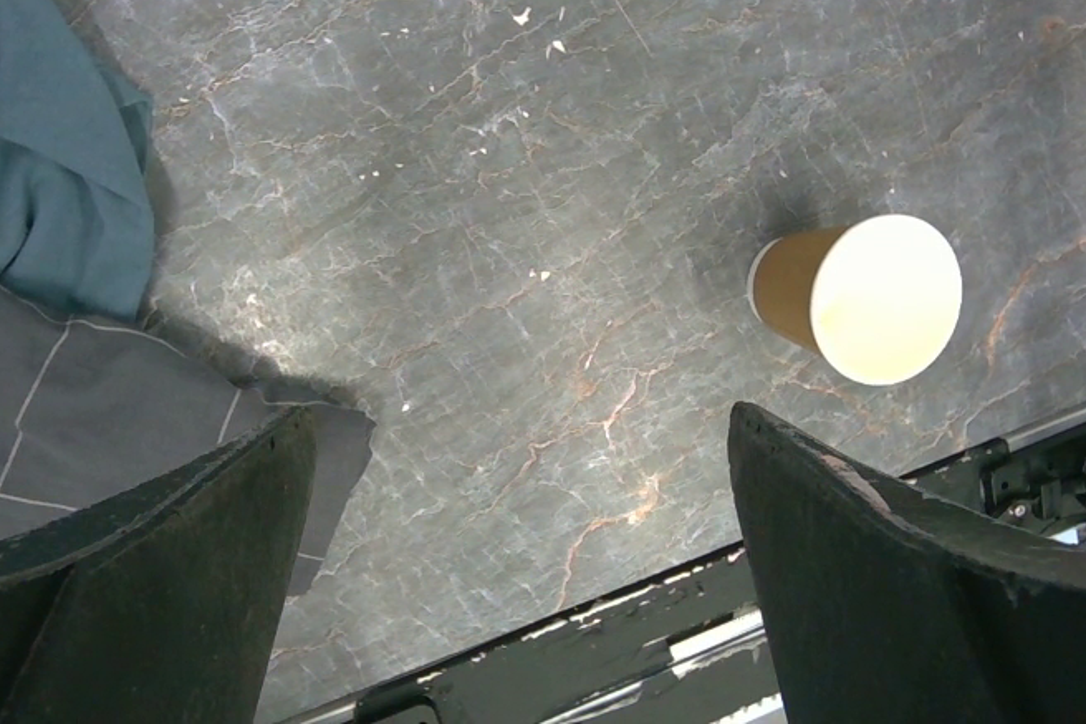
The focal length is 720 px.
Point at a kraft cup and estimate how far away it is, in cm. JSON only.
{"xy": [855, 292], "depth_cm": 36.1}
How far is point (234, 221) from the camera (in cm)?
37.9
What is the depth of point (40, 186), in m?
0.327
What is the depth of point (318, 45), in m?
0.375
